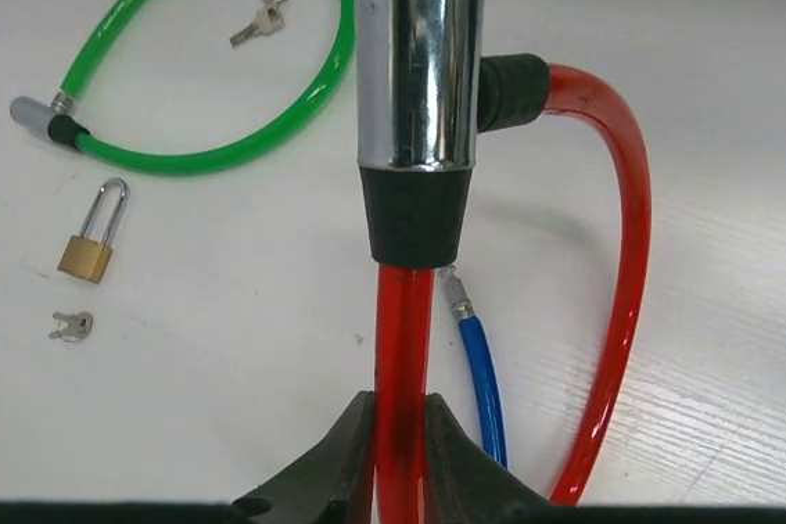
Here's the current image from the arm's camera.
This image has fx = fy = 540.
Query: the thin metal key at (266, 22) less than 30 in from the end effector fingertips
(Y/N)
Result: Y
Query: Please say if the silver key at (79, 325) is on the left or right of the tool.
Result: Left, I think.
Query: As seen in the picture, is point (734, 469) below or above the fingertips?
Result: In the picture, point (734, 469) is below the fingertips.
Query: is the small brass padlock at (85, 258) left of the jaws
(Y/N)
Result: Y
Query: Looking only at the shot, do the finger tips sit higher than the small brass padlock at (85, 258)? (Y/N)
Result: N.
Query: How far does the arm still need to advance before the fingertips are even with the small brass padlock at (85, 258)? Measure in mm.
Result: Looks like 186 mm.
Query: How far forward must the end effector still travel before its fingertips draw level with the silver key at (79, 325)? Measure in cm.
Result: 15.2 cm along the approach axis.
